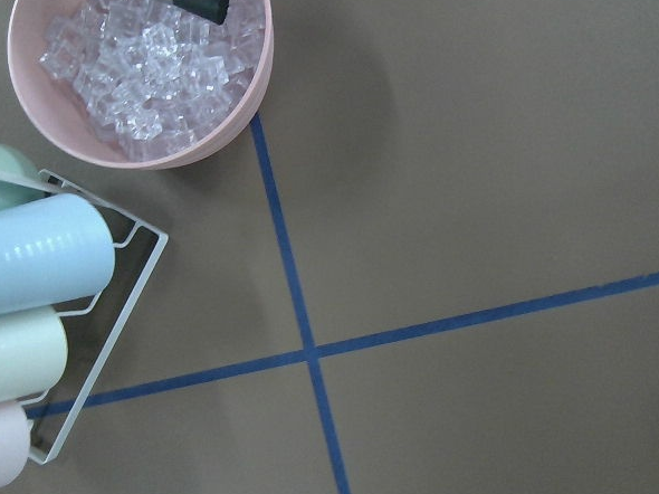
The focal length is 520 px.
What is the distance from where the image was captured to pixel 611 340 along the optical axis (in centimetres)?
39.7

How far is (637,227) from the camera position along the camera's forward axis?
1.315ft

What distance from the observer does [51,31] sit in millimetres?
395

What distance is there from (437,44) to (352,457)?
1.133 ft

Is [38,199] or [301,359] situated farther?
[301,359]

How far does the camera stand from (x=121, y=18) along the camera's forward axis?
1.303 ft

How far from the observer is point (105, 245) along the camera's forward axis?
0.35 metres

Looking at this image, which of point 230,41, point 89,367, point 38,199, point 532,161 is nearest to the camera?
point 38,199

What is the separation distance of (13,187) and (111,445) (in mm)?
235

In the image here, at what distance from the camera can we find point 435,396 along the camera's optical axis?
412mm

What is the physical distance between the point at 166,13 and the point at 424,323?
1.019ft

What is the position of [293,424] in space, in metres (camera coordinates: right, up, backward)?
(-0.030, -0.146, -0.425)

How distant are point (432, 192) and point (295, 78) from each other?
153mm

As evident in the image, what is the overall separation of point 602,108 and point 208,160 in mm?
325

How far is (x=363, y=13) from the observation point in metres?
0.44

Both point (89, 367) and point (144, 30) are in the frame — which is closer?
point (144, 30)

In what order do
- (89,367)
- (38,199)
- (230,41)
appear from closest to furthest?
(38,199)
(230,41)
(89,367)

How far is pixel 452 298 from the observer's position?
41.5cm

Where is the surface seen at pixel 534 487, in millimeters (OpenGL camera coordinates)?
(158, -185, -397)

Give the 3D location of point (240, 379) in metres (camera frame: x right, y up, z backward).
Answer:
(-0.074, -0.111, -0.433)

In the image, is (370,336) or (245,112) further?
(370,336)

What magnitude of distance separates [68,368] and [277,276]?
0.666 feet

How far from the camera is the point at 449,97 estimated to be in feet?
1.40
